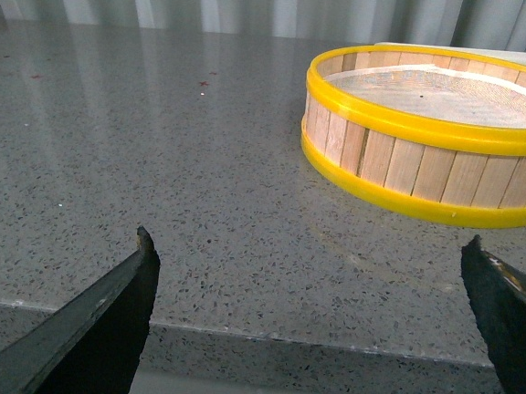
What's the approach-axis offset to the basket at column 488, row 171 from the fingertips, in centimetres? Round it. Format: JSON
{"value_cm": 11}
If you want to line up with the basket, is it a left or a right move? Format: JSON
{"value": "right"}
